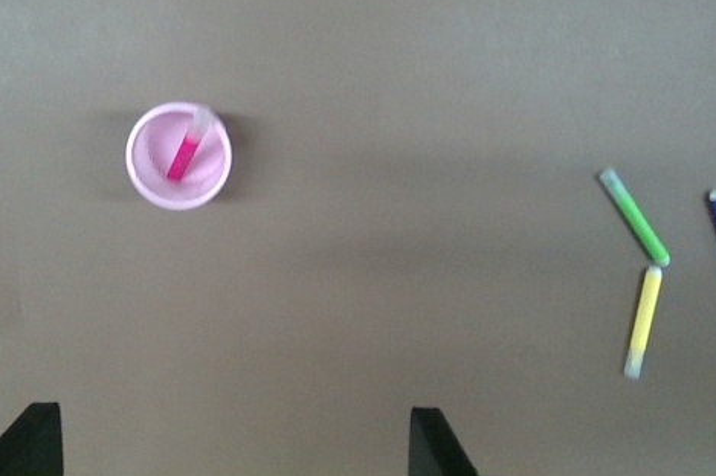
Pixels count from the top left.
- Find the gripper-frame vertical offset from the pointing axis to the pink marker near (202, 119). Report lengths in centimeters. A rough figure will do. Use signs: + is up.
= 12
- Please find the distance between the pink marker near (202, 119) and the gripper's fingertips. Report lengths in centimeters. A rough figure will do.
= 40
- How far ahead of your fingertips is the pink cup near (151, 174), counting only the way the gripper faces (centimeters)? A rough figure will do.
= 40
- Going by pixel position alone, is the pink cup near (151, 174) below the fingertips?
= no
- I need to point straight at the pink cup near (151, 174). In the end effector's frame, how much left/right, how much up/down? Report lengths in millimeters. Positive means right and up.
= [-105, 69]
